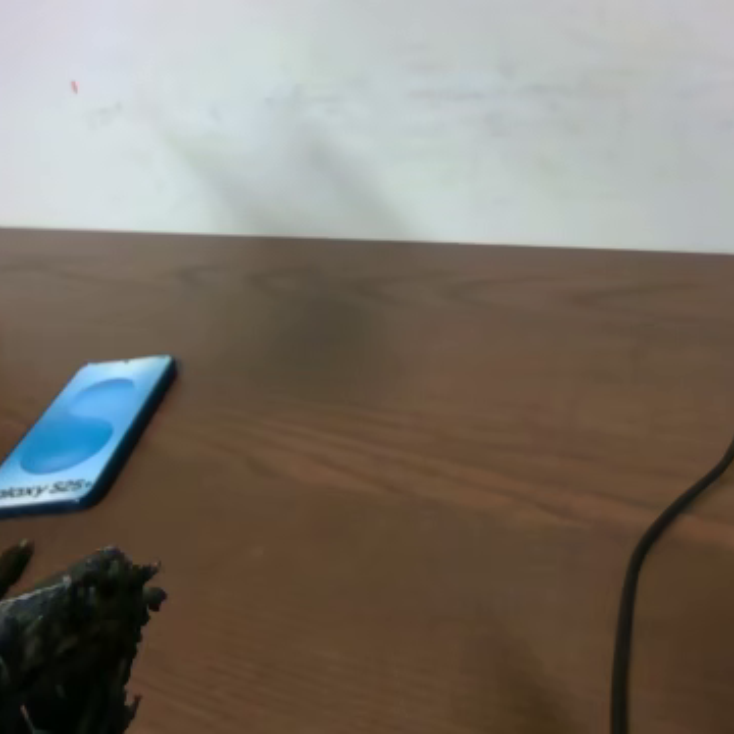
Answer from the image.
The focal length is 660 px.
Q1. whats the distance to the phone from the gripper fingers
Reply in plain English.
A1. The distance from the fingertips to the phone is 37cm.

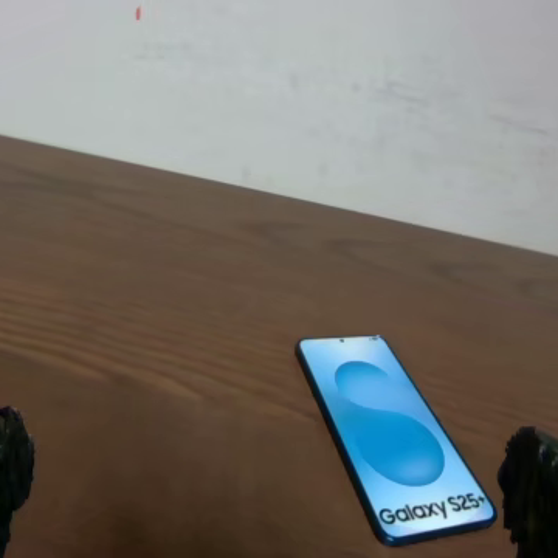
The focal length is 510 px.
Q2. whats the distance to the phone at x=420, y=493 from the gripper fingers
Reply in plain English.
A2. The distance from the fingertips to the phone is 22cm.

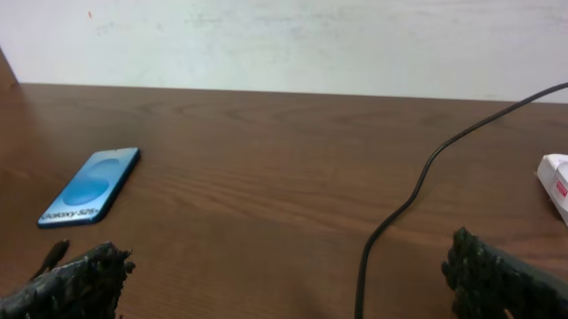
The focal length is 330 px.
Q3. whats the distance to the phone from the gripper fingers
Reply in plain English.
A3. The distance from the fingertips to the phone is 37cm.

